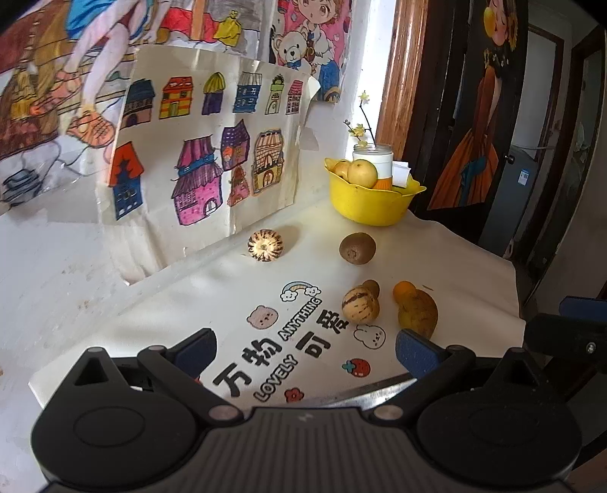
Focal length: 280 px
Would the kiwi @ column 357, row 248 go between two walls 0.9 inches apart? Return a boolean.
false
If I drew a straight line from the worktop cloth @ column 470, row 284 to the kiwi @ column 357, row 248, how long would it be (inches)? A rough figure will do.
9
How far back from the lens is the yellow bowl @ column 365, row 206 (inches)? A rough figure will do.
20
